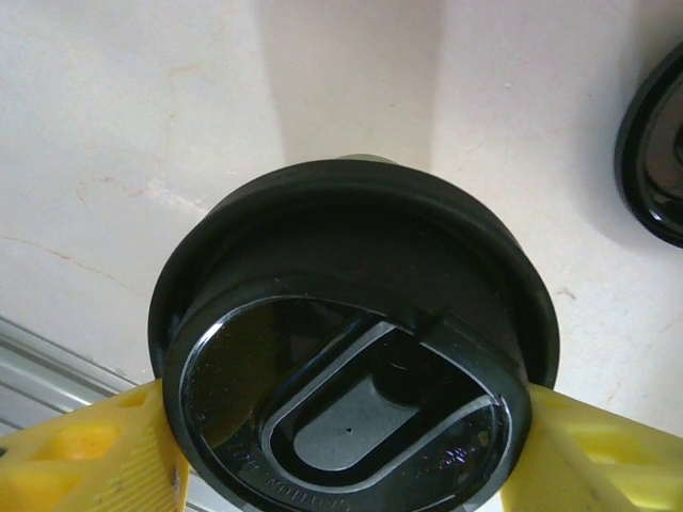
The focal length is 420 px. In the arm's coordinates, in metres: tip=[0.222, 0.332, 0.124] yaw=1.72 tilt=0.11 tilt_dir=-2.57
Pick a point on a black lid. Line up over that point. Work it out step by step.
Black lid: at (354, 324)
Spot straight below the gripper: (345, 405)
Error right in the image ≈ 0.002 m
Error up in the image ≈ 0.027 m
Image right, in the arm's axes = (cos(yaw), sin(yaw)) = (cos(1.72), sin(1.72)) = (-0.149, 0.989)
Image up, in the arm's axes = (-sin(yaw), cos(yaw)) = (-0.989, -0.149)
Move = error right × image right + error up × image up = 0.002 × (-0.149, 0.989) + 0.027 × (-0.989, -0.149) = (-0.027, -0.002) m
New position = tip + move = (0.222, 0.332) + (-0.027, -0.002) = (0.195, 0.330) m
Length of the move = √((-0.027)² + (-0.002)²) = 0.027 m
Lined up already (within 0.02 m)? 0.027 ≥ 0.02, so no
